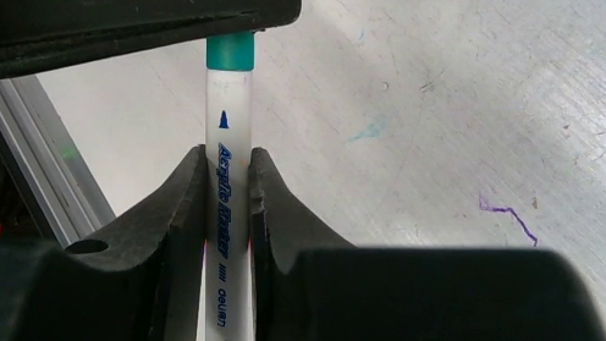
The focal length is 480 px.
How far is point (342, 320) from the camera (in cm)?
3.1
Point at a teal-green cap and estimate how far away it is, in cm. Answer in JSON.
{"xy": [230, 51], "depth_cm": 12.2}
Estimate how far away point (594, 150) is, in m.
0.190
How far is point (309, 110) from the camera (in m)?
0.254
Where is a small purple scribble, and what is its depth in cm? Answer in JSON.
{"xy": [485, 204], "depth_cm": 20.9}
